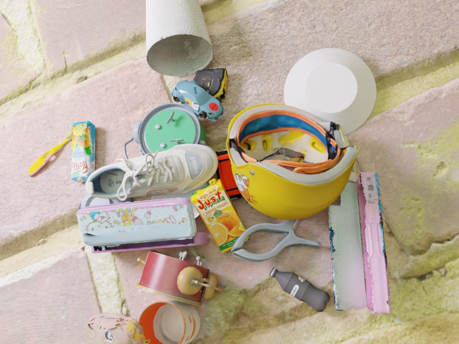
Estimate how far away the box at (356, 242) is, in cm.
74.2
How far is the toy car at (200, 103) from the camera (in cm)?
83.8
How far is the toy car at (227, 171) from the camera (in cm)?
83.1
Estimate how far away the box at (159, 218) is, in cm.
78.4
